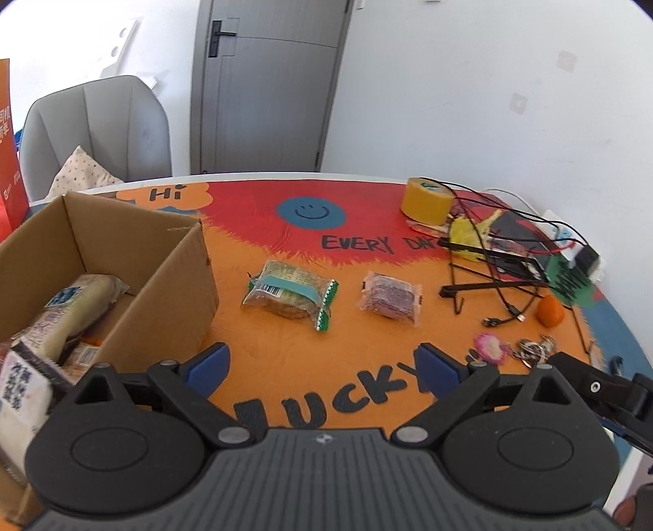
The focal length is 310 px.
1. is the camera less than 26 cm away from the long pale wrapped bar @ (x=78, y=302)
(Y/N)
Y
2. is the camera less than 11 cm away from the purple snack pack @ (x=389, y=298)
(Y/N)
N
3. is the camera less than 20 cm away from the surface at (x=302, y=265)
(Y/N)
N
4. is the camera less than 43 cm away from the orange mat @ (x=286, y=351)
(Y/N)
Y
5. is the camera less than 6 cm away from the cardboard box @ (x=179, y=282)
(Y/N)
N
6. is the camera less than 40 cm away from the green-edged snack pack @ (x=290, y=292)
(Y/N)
Y
